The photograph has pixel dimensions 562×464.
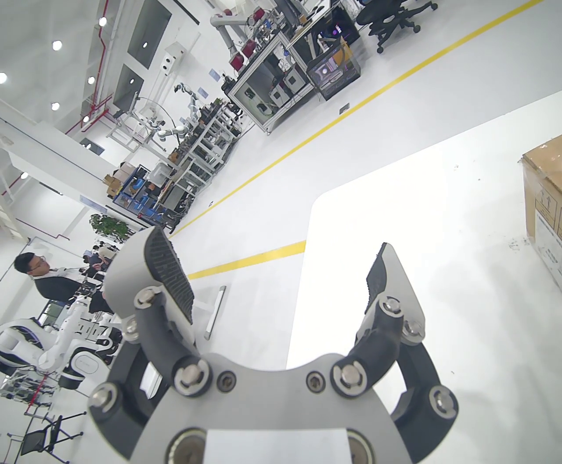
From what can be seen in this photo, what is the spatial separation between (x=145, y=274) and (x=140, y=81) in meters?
7.959

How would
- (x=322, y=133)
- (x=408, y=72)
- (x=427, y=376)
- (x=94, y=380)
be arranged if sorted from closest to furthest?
(x=427, y=376) < (x=94, y=380) < (x=408, y=72) < (x=322, y=133)

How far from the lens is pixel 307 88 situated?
279.8cm

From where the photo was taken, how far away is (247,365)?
1.321 meters

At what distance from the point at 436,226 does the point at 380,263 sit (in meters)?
0.361

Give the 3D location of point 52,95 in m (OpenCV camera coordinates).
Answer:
(-5.024, -3.148, 4.240)

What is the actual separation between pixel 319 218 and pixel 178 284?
1.795 feet

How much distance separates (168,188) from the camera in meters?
4.652

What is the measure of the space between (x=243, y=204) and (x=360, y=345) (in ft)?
8.810

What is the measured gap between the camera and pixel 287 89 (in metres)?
2.924

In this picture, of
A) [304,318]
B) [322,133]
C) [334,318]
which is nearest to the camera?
[334,318]

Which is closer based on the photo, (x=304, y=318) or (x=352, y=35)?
(x=304, y=318)

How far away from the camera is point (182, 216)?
4863mm

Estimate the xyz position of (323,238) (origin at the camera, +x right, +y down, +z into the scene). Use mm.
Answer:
(132, 10, 565)

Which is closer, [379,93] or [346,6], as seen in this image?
[379,93]

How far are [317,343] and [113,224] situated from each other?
626.5 cm

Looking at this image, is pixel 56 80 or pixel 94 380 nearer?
pixel 94 380

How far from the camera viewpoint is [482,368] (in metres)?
0.241

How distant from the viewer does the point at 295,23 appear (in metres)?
2.337

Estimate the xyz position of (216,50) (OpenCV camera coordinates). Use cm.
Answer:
(-140.1, -445.5, 486.7)

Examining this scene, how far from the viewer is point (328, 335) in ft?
1.366

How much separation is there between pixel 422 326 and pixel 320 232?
51.0cm

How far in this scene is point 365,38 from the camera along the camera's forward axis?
8.809ft
